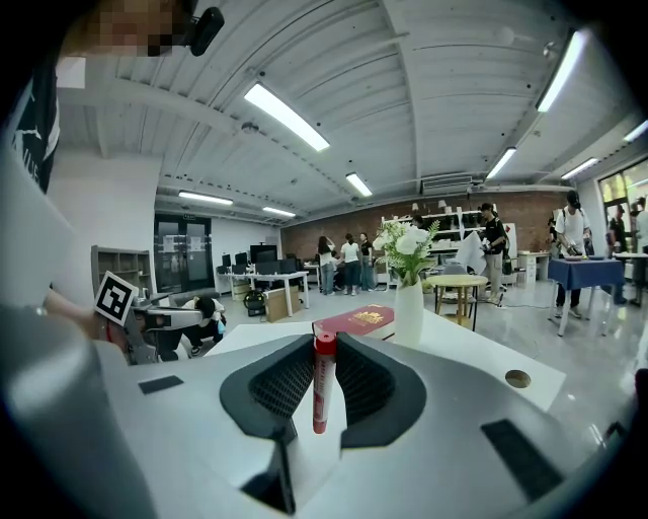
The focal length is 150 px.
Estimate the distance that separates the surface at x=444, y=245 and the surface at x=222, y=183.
roughly 5.49 m
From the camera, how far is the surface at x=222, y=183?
roughly 2.92 m
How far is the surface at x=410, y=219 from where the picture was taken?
roughly 3.60 m
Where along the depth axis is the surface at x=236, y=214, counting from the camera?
roughly 4.56 m
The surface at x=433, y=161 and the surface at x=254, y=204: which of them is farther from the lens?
the surface at x=254, y=204
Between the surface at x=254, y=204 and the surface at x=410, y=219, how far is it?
roughly 4.23 m
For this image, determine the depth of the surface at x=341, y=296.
roughly 3.72 m
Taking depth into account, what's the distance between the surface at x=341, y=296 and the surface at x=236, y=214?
roughly 4.20 m
